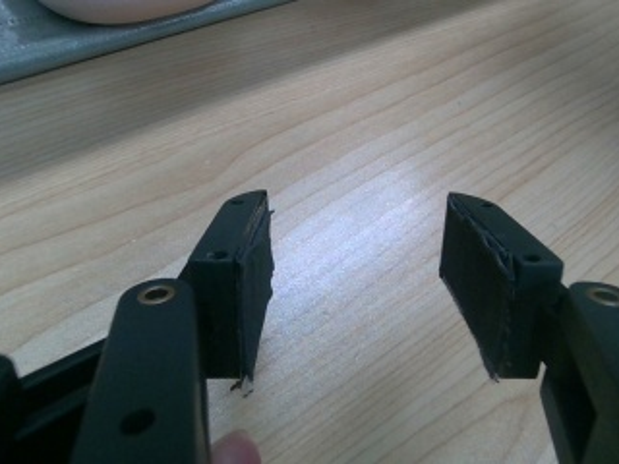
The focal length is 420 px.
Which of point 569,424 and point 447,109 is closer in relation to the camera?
point 569,424

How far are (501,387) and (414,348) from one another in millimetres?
31

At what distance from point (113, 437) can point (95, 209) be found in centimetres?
11.1

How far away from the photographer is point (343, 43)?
0.20 metres

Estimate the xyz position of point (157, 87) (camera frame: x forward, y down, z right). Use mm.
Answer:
(174, -59, -62)

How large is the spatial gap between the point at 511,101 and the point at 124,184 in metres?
0.18

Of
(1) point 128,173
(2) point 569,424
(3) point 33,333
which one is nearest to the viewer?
(2) point 569,424

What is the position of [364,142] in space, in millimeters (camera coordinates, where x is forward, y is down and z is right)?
(176, -38, 23)

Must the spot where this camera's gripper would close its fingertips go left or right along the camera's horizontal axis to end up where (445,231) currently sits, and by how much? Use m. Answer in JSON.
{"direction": "right", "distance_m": 0.025}

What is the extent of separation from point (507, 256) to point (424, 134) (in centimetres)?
11.7

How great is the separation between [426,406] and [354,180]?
0.09 m

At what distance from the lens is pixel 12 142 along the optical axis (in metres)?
0.15

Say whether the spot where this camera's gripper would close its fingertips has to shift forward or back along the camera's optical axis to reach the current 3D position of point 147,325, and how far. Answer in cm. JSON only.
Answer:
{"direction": "back", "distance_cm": 3.9}

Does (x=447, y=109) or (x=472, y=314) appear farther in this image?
(x=447, y=109)

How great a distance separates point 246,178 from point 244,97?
4.2cm

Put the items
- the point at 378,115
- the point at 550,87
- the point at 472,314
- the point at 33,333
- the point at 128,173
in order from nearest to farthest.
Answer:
the point at 472,314
the point at 33,333
the point at 128,173
the point at 378,115
the point at 550,87

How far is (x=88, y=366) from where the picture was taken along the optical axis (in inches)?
2.80

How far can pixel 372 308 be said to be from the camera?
0.460 feet

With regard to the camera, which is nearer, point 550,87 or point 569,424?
point 569,424

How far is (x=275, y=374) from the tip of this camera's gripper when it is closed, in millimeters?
54

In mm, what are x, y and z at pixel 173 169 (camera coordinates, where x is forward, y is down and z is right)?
(156, -23, -50)

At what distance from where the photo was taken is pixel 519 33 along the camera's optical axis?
233 millimetres

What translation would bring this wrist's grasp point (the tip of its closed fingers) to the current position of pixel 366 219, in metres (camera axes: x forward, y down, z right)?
(0.050, 0.000, 0.011)

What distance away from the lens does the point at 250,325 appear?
0.09 metres

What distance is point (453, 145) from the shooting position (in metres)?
0.18

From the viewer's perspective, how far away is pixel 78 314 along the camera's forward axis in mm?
127

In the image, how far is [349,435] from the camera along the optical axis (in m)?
0.12
